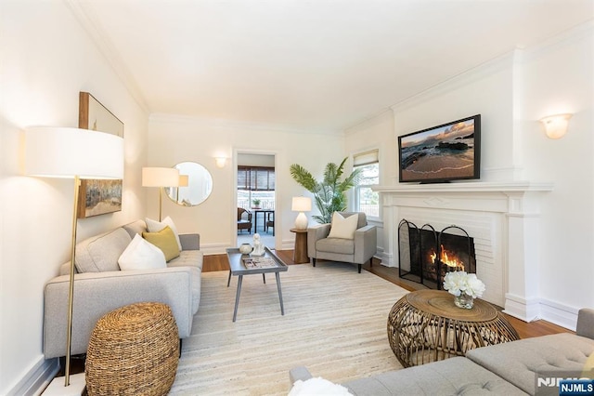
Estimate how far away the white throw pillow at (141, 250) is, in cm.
212.3
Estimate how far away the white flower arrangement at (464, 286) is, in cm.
177.3
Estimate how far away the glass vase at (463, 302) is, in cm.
181.5
